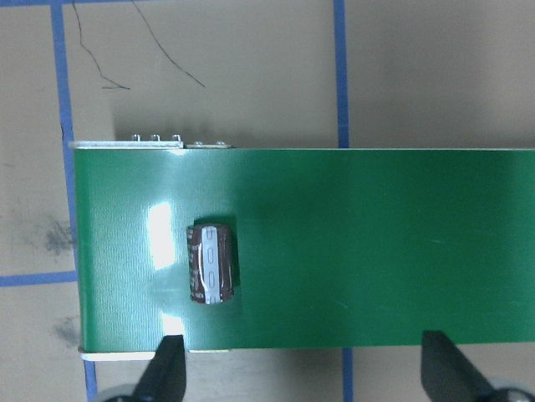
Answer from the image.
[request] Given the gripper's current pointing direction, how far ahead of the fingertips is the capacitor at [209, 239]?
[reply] 0.121 m more.
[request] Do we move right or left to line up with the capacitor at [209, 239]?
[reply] The capacitor at [209, 239]? left.
